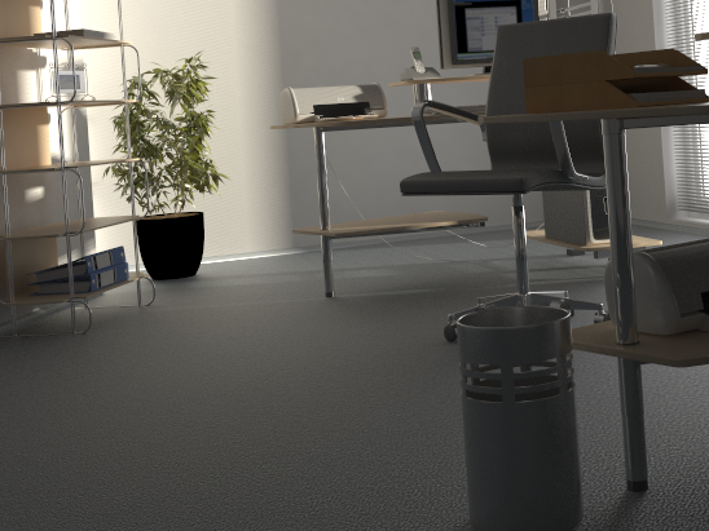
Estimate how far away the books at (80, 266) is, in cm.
462.3
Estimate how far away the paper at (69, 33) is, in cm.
472.8
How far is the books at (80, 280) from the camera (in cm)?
462.2
